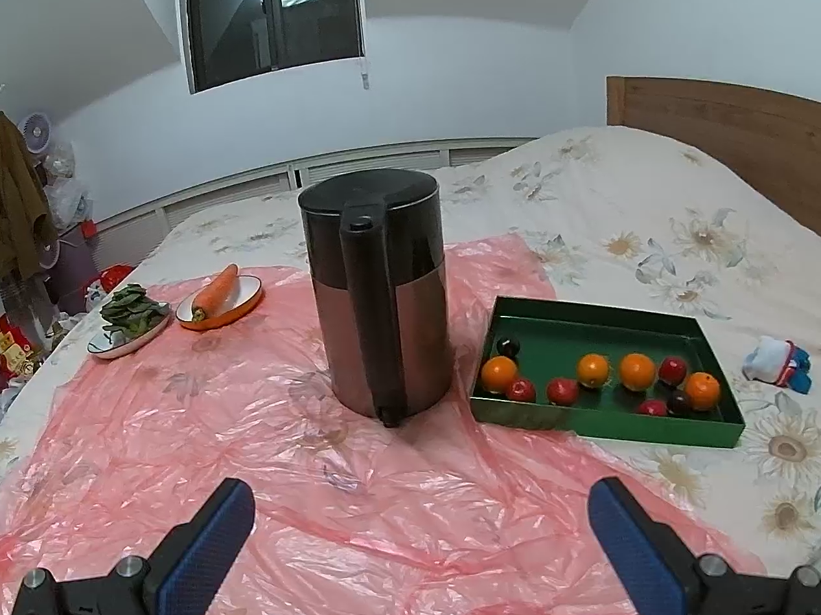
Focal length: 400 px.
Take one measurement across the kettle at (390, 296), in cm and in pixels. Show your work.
True span ≈ 12.5 cm
Edges: (317, 309), (445, 287)
Apparent span = √((445 − 317)² + (309 − 287)²) = 130 px
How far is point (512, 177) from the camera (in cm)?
111.0
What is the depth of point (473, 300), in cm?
54.7
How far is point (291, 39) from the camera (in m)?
1.461
